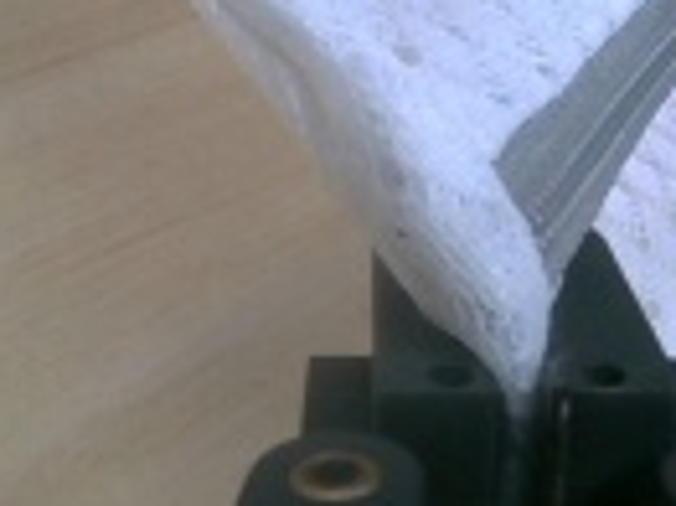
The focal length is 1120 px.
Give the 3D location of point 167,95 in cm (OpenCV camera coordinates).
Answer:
(-2.4, -2.2, 15.7)

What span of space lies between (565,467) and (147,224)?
0.08 meters

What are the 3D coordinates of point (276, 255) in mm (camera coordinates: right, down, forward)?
(-9, 0, 162)

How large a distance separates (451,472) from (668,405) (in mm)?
16

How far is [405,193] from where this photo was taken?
93 mm

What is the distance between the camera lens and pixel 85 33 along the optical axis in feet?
0.50

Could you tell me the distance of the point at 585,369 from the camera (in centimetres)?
8.2

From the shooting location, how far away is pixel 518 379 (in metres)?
0.09

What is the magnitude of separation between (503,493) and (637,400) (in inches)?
0.48

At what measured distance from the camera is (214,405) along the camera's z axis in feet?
0.48

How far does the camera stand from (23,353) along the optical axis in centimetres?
13.2

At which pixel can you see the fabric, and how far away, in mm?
(492,271), 90 mm

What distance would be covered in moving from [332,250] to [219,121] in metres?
0.03

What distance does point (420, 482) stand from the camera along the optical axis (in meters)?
0.07

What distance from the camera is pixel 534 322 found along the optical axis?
0.09 meters
